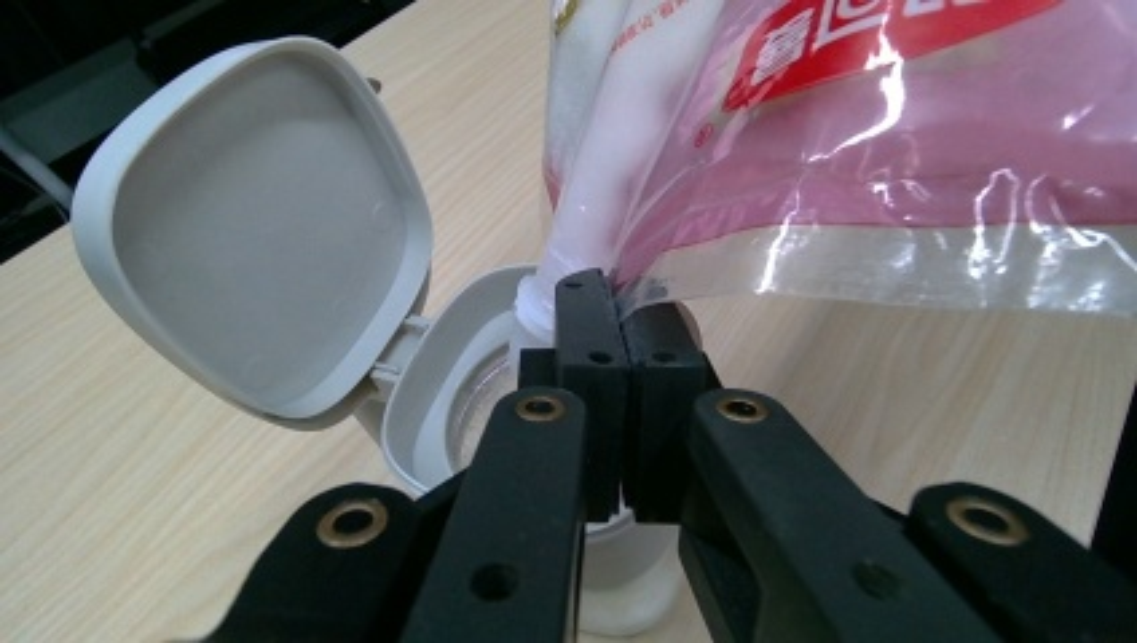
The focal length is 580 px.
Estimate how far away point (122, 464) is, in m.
0.280
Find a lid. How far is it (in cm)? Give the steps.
Pixel: (250, 226)
Edge pixels: (148, 102), (386, 341)
Size in the image = sqrt((386 - 148)**2 + (341 - 102)**2) = 337 px
Actual size ~ 7.5 cm
Depth = focal length * actual size / size in the image = 580 * 7.5 / 337 = 12.9 cm
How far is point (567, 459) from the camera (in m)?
0.067
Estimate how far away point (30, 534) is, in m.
0.264
